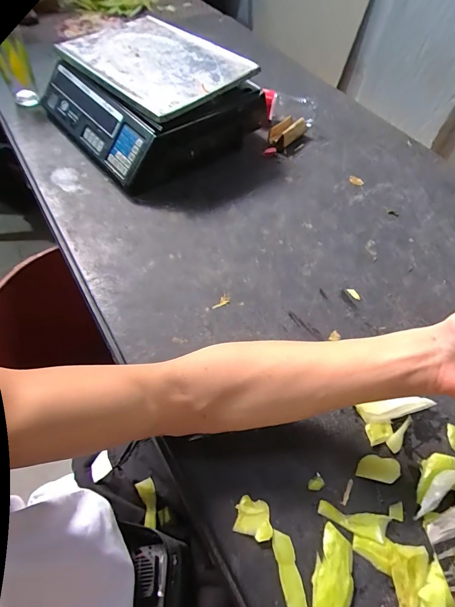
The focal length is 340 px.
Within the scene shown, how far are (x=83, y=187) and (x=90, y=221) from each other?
8.5 cm

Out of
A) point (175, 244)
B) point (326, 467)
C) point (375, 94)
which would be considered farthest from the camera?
point (375, 94)

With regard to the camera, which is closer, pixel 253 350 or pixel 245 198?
pixel 253 350

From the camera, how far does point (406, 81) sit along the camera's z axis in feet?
4.264

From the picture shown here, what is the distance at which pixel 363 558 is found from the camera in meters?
0.322

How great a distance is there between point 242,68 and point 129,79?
0.668ft

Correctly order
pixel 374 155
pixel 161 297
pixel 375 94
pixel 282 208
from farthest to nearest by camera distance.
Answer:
1. pixel 375 94
2. pixel 374 155
3. pixel 282 208
4. pixel 161 297

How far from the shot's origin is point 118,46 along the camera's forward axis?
2.170ft

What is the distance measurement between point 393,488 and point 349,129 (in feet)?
2.328

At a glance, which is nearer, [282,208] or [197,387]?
[197,387]

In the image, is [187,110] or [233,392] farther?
[187,110]

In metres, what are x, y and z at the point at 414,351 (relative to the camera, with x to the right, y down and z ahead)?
(0.168, 0.043, 0.306)

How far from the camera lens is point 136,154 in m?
0.566

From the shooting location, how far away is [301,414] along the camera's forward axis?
1.037ft

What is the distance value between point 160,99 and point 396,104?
121.2 cm

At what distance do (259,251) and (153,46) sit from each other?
1.551 feet

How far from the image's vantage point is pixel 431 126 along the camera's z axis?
4.106 feet

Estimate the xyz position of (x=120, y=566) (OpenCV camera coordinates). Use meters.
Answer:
(-0.116, 0.286, 0.370)

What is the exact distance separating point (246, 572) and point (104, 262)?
41.6 centimetres

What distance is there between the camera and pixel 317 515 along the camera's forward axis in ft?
1.114

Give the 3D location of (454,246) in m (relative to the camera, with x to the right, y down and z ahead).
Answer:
(0.379, -0.096, 0.569)

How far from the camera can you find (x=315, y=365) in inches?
12.48

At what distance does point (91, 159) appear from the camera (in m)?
0.628
